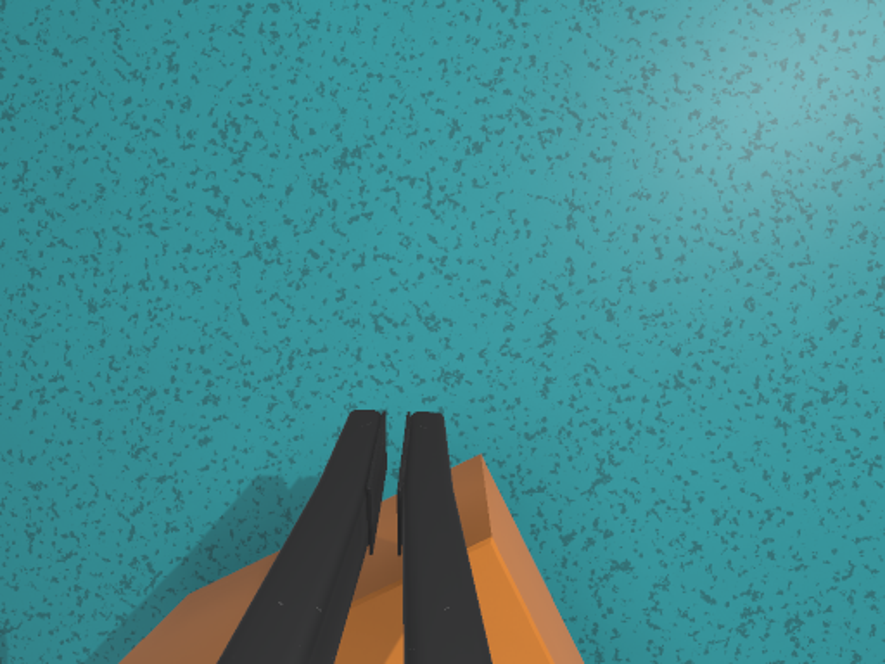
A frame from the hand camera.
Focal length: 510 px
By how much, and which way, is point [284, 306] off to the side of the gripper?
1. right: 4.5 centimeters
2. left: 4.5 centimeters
2
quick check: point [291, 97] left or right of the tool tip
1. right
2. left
2
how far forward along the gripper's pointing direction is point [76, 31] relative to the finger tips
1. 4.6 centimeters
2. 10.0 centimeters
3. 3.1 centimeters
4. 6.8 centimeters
2
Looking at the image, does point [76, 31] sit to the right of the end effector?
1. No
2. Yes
1
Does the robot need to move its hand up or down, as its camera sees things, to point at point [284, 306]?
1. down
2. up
2
